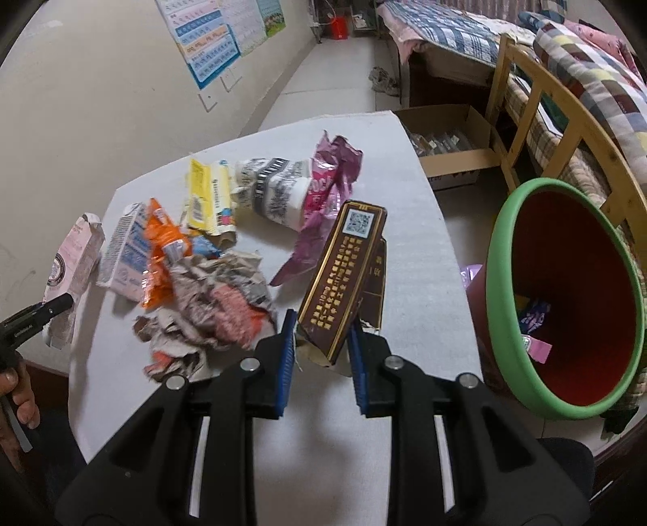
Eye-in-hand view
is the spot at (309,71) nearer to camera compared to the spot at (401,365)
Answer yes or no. no
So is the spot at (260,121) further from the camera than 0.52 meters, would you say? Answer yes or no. yes
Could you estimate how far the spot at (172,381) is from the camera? roughly 0.063 meters
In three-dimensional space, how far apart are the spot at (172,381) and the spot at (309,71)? roughly 1.895 meters
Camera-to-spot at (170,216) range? roughly 0.287 meters
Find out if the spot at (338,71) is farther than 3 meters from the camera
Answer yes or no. no
